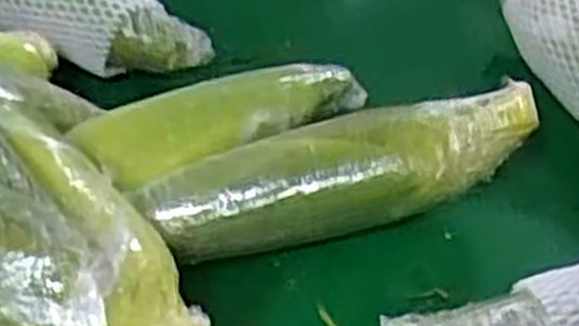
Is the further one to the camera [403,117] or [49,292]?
[403,117]

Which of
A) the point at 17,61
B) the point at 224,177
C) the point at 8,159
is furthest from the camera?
the point at 17,61

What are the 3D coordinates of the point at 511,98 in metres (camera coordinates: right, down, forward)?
(0.139, -0.040, 0.594)

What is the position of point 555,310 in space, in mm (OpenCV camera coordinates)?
(139, 77, 497)

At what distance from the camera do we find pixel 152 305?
0.519 m

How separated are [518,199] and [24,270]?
351mm

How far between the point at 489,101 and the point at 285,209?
0.143 meters

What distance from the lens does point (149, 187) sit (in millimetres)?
586

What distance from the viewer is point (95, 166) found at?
551mm

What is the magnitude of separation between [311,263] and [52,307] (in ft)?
0.786

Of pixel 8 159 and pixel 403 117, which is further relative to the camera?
pixel 403 117

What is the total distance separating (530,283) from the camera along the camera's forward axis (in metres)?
0.516

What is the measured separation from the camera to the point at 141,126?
619mm

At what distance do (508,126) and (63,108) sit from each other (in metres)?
0.285

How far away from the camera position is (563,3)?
2.240 ft

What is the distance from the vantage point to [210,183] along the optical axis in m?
0.586

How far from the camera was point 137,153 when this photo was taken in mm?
610

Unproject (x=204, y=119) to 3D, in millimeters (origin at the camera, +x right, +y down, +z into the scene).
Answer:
(-53, -28, 624)

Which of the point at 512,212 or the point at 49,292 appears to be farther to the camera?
the point at 512,212

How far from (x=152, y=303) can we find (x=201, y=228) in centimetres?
7.4

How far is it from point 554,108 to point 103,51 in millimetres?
328

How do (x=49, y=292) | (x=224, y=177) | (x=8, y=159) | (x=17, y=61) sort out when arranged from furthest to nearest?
1. (x=17, y=61)
2. (x=224, y=177)
3. (x=8, y=159)
4. (x=49, y=292)

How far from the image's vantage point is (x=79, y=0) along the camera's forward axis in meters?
0.717
